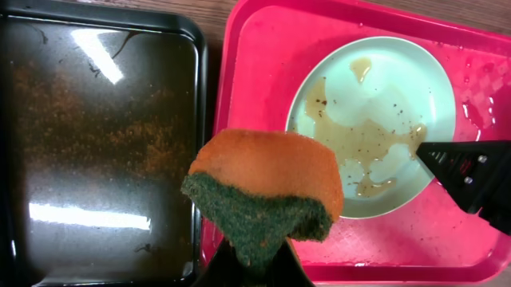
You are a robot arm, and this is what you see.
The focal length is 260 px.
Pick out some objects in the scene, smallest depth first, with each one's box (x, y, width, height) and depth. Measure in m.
- black baking tray: [0, 0, 211, 286]; 0.231 m
- pink tray: [202, 0, 309, 284]; 0.241 m

